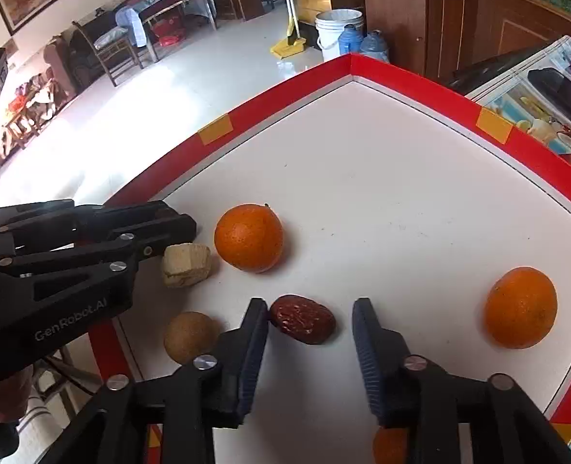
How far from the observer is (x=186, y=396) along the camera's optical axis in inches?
2.52

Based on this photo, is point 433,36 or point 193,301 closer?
point 193,301

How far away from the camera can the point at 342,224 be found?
15.4 centimetres

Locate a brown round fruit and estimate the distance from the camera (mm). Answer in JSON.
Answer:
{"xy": [190, 336], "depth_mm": 119}

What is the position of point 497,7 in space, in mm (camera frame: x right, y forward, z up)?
(873, 735, 961)

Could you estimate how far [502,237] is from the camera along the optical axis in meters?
0.127

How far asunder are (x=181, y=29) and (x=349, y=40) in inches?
110.28

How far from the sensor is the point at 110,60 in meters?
2.489

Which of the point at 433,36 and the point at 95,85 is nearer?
the point at 433,36

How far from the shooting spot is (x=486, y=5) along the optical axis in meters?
0.775

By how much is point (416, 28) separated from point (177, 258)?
152.0 centimetres

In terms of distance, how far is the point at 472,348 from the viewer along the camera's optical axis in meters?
0.104

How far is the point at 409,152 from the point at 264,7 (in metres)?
3.794

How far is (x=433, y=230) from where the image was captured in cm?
14.0

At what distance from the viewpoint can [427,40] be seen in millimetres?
1082

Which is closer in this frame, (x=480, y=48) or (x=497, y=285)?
(x=497, y=285)

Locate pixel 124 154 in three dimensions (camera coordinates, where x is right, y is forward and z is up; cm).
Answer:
(-104.8, 167.5, 49.3)

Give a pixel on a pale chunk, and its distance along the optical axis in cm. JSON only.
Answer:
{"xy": [187, 264], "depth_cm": 13.6}

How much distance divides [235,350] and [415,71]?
5.329 ft
